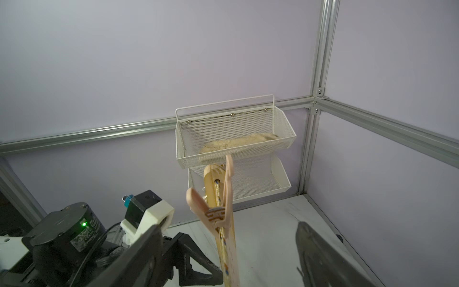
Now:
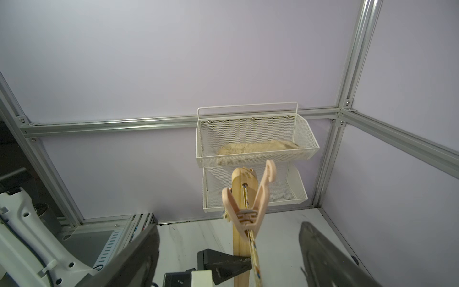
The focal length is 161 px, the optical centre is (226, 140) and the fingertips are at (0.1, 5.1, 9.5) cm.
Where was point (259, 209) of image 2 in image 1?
[225, 205]
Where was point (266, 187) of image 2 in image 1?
[229, 182]
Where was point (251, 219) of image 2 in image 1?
[221, 216]
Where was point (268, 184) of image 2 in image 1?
[230, 179]
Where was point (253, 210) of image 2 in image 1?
[222, 207]
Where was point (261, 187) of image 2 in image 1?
[225, 182]
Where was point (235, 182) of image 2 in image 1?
[206, 179]
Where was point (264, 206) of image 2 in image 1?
[228, 201]
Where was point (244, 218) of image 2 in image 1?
[214, 216]
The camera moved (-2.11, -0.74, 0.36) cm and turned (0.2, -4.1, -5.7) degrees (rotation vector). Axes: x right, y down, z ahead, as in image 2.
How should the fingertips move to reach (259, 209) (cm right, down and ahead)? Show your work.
Same point in image 1: (225, 205)
Lens distortion: small
With the camera's turn undone = (225, 205) rotated by (-0.2, 4.1, 5.7) degrees = (230, 206)
Parallax in x = 230 - 259 = -29 px
Pixels from centre = 230 - 226 = 4 px
Depth = (focal length * move right - pixels from centre * move ahead) / parallax = (161 * (-2.11) - 4 * 0.36) / (-29) = (-339.71 - 1.44) / (-29) = -341.15 / (-29) = 11.8 cm
Right of the camera ~ 2.4 cm
Down from the camera ~ 4.7 cm
Offset = (right, down, depth) - fingertips = (2.4, 4.7, 11.8) - (0.1, 5.1, 9.5) = (2.3, -0.4, 2.3) cm
Is that point where the fingertips would close? no
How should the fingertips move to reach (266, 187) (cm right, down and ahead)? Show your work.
Same point in image 1: (229, 182)
Lens distortion: small
With the camera's turn undone = (229, 182) rotated by (-0.2, 4.1, 5.7) degrees = (236, 183)
Parallax in x = 236 - 266 = -30 px
Pixels from centre = 236 - 226 = 10 px
Depth = (focal length * move right - pixels from centre * move ahead) / parallax = (161 * (-2.11) - 10 * 0.36) / (-30) = (-339.71 - 3.6) / (-30) = -343.31 / (-30) = 11.4 cm
Right of the camera ~ 2.9 cm
Down from the camera ~ 3.2 cm
Offset = (right, down, depth) - fingertips = (2.9, 3.2, 11.4) - (0.1, 5.1, 9.5) = (2.8, -1.9, 1.9) cm
Is that point where the fingertips would close? no
